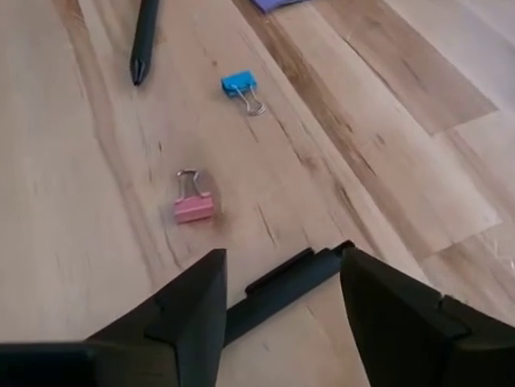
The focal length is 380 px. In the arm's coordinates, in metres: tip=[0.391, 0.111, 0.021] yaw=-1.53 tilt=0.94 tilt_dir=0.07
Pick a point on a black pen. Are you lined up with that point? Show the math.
Black pen: at (282, 284)
Spot straight below the gripper: (288, 292)
Error right in the picture ~ -0.002 m
Error up in the picture ~ 0.003 m
Picture right, in the arm's axes = (cos(yaw), sin(yaw)) = (cos(-1.53), sin(-1.53)) = (0.041, -0.999)
Picture up, in the arm's axes = (-sin(yaw), cos(yaw)) = (0.999, 0.041)
Move = error right * picture right + error up * picture up = -0.002 * (0.041, -0.999) + 0.003 * (0.999, 0.041) = (0.003, 0.002) m
Target = tip + move = (0.391, 0.111) + (0.003, 0.002) = (0.394, 0.113) m
Distance to move = sqrt(0.003**2 + 0.002**2) = 0.004 m
Lined up (within 0.02 m)? 0.004 < 0.02, so yes
